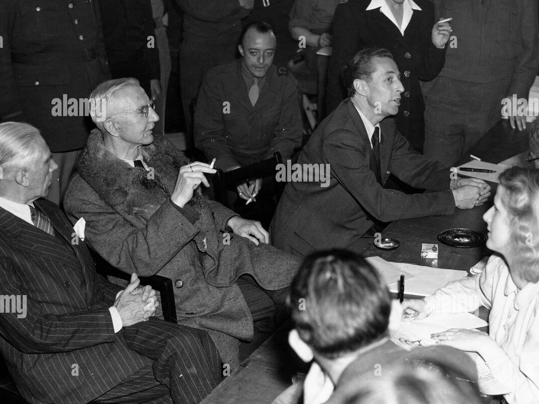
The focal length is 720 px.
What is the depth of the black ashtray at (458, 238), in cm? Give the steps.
Edges: (436, 236), (486, 239)
Physical size ≈ 20.5 cm
Size in pixels = √((486 − 436)² + (239 − 236)²) = 50 px
Depth = focal length × physical size / size in pixels = 720 × 20.5 / 50 = 295.2 cm
